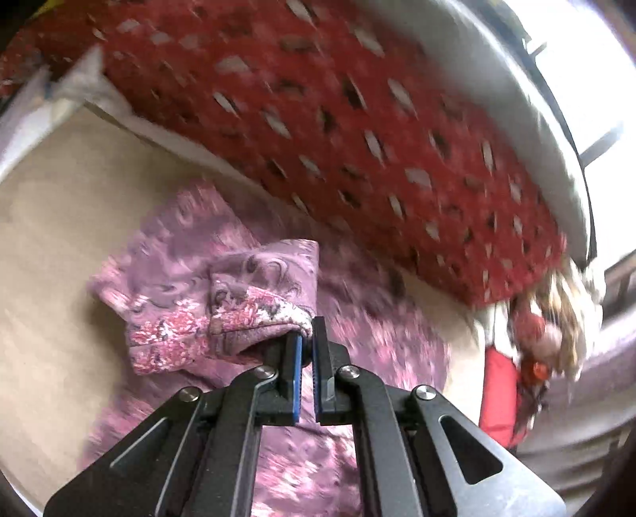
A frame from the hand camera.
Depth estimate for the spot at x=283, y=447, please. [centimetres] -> 18.8 centimetres.
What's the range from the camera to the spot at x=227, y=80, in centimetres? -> 24.2 centimetres.
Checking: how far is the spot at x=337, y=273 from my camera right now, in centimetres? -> 29.9 centimetres.
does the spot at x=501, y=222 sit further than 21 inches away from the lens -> No.
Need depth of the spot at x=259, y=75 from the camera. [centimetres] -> 23.5 centimetres.
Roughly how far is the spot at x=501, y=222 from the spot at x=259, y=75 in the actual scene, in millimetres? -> 428 millimetres.
